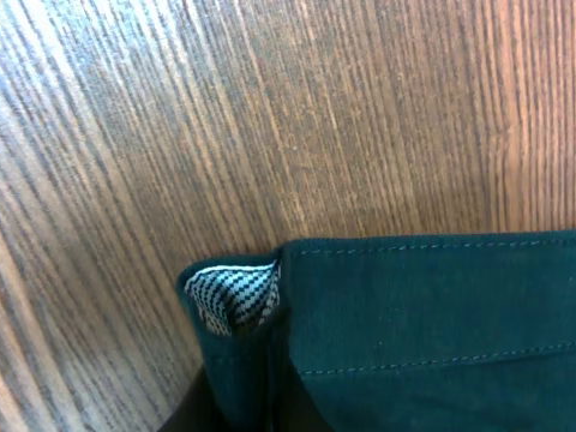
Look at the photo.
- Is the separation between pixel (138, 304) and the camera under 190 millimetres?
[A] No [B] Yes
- [B] Yes
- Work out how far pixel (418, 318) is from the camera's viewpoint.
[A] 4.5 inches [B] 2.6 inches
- [A] 4.5 inches
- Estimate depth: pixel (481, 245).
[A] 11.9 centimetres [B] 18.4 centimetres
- [A] 11.9 centimetres
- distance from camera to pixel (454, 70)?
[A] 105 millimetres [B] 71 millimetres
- [A] 105 millimetres
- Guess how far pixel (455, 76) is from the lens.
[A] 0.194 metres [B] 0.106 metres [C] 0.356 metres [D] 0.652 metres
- [B] 0.106 metres
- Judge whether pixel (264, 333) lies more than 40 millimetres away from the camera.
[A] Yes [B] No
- [A] Yes
